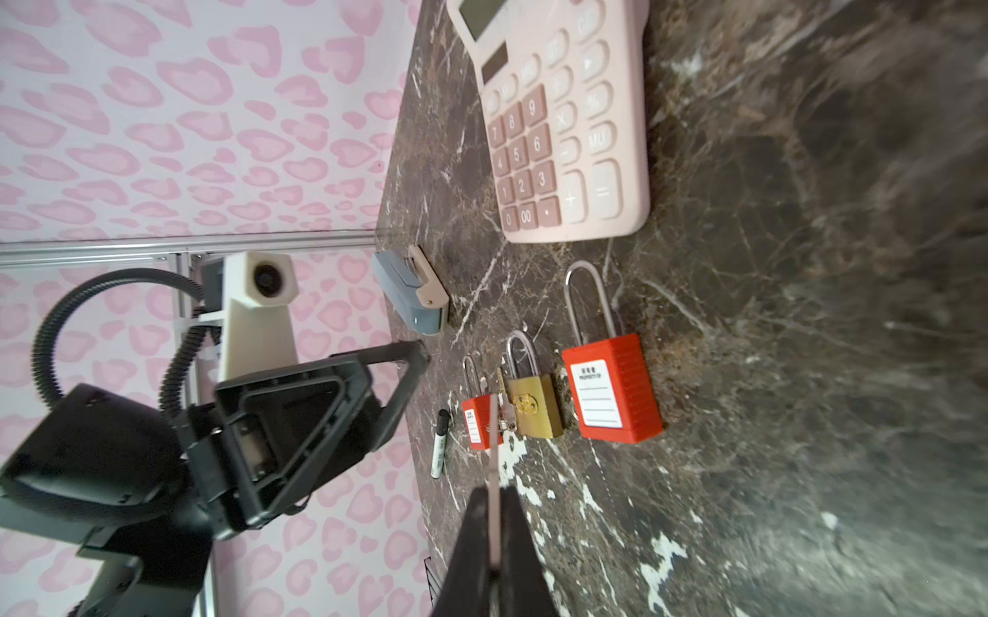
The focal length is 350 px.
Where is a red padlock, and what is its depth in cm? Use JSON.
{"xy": [615, 403], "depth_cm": 16.3}
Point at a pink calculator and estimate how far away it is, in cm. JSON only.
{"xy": [553, 52], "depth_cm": 15.9}
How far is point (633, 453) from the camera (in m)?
0.18
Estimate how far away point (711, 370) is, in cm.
13.9
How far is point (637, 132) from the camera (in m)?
0.14
